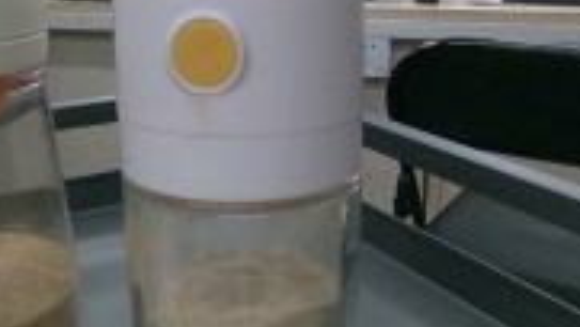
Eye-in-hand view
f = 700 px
Q1. How far into the scene is the surface at (x=273, y=117), counting from the camera (cm)? Tell me briefly.
A1. 16.1 centimetres from the camera.

Q2. How far away from the viewer does the surface at (x=495, y=129) sit (cm)? Tell me briefly.
A2. Roughly 101.4 centimetres.

Q3. What distance separates the surface at (x=193, y=97) from the camera (cm)? Tell me briefly.
A3. Maybe 16.0 centimetres.

Q4. Please report the distance between the lens and the surface at (x=1, y=110). Report lengths in cm. Answer in a sentence.
A4. I'd estimate 20.5 centimetres.

Q5. Tell me if the surface at (x=107, y=84) is nearer to the camera than 100 centimetres.
A5. no

Q6. Which of the surface at (x=482, y=75) and the surface at (x=197, y=315) is at the front, depth-wise? Answer in a sentence.
A6. The surface at (x=197, y=315) is nearer.

